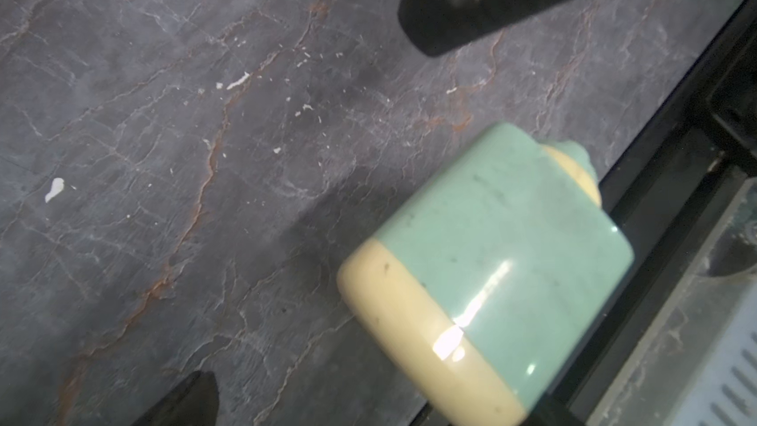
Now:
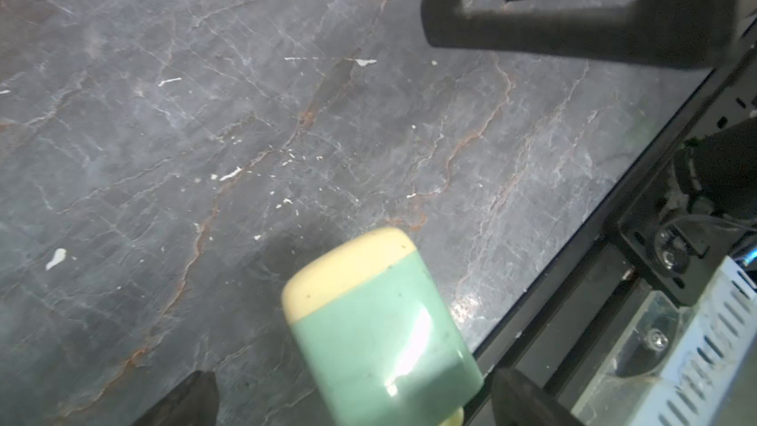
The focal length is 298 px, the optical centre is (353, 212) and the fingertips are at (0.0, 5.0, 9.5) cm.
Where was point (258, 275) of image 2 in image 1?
[283, 192]
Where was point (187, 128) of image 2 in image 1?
[181, 32]
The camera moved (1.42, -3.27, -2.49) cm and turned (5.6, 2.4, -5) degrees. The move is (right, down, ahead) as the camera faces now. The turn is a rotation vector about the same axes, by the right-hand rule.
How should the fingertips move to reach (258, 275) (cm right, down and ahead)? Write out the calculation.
Same point in image 1: (283, 192)
Lens distortion: small, but non-square pixels can throw off triangulation
Depth ≈ 17.4 cm
Right of the camera ≈ -5.5 cm
Down from the camera ≈ 3.4 cm
From the fingertips = (right, down, depth) - fingertips = (-5.5, 3.4, 17.4) - (0.0, 5.0, 9.5) = (-5.5, -1.6, 7.9) cm
Between the fingers? no
